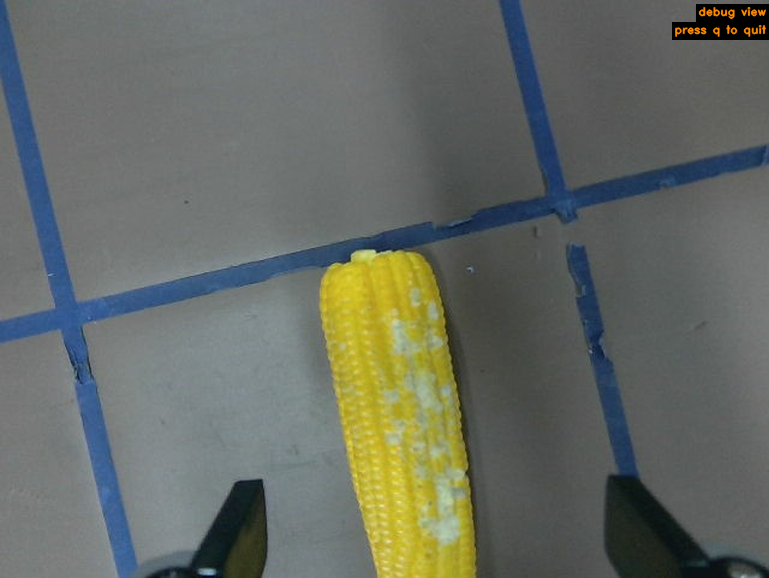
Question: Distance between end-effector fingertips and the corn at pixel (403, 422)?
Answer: 60 millimetres

